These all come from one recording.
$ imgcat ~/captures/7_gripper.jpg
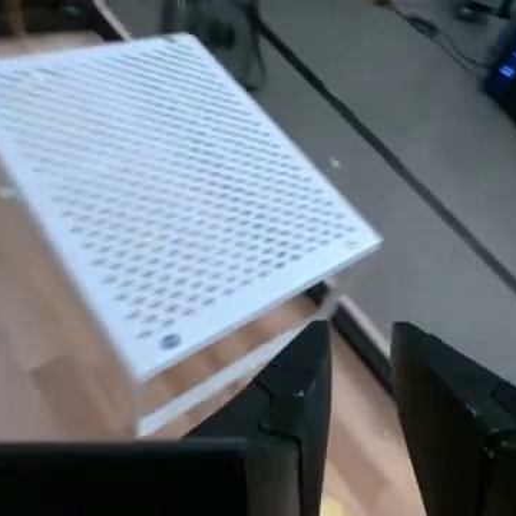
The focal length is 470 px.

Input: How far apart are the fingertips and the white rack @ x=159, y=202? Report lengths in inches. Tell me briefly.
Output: Around 11.7 inches to the white rack @ x=159, y=202.
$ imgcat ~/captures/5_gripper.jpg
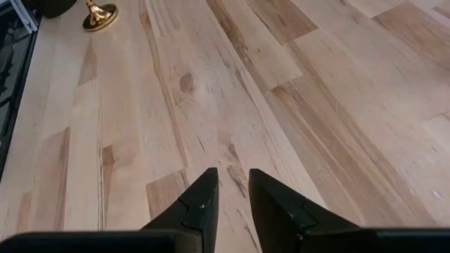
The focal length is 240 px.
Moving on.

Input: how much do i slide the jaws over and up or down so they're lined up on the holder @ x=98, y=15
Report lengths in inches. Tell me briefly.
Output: Adjust 8.3 inches to the left and 4.2 inches up.
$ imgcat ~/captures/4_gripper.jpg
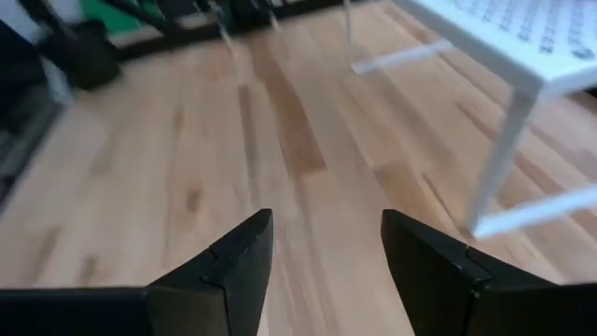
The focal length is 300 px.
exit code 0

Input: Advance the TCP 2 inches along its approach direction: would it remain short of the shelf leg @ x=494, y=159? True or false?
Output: True
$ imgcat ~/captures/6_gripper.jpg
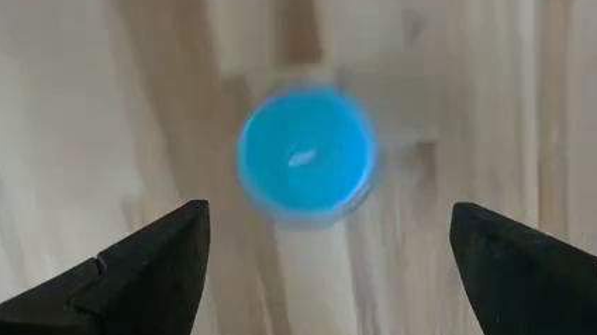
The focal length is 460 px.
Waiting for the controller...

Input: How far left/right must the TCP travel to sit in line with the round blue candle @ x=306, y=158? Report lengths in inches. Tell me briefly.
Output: Should be 0.2 inches to the left.
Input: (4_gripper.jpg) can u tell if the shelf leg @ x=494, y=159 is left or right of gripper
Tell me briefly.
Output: I'd say right.
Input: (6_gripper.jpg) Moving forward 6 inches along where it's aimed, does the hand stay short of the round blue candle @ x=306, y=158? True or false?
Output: False
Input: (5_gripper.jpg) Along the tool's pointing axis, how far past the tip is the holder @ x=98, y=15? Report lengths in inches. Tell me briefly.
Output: Estimated 14.4 inches.
